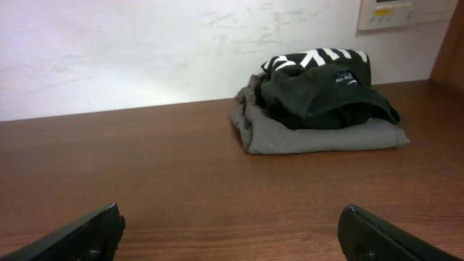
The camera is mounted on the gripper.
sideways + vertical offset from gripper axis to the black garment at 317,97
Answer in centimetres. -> Right: 14 centimetres and down: 4 centimetres
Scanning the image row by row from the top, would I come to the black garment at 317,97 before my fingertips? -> Yes
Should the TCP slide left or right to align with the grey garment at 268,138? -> Right
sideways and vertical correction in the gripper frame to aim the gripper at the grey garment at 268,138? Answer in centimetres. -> Right: 6 centimetres and down: 10 centimetres
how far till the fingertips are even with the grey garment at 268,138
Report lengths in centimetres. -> 27 centimetres
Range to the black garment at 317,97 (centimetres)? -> 39 centimetres
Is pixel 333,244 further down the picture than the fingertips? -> Yes
